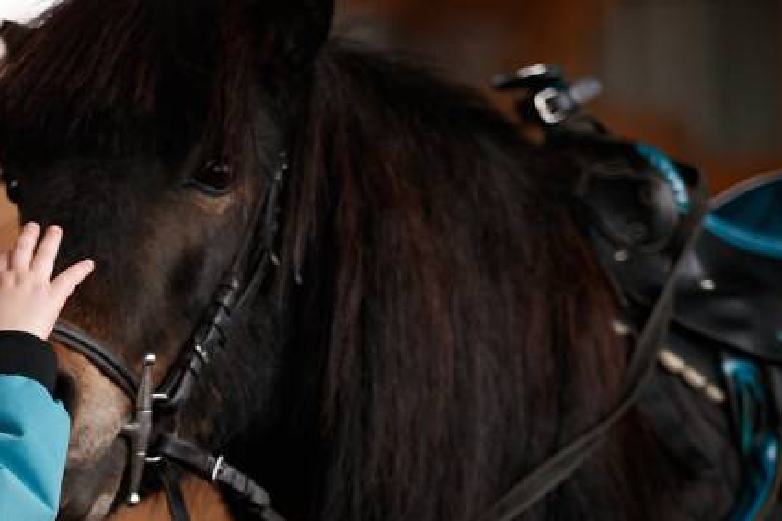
### Between the black sleeve cuff seen at x=11, y=359 and the rein seen at x=258, y=499, how far is it?
Best guess: 0.33 meters.

### What's the real length of the metal buckle seen at x=138, y=433, longest dimension?
0.11 meters.

